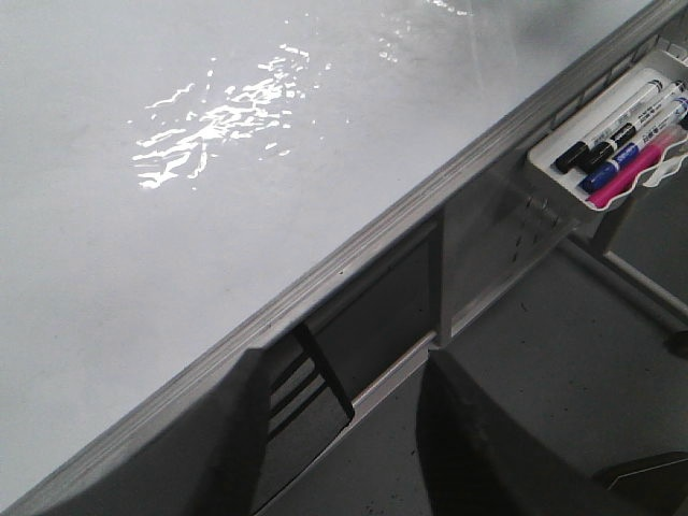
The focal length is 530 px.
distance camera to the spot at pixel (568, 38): 34 centimeters.
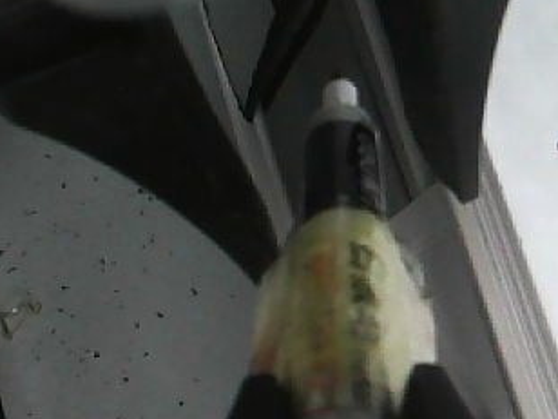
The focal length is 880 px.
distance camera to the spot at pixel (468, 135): 15 centimeters.
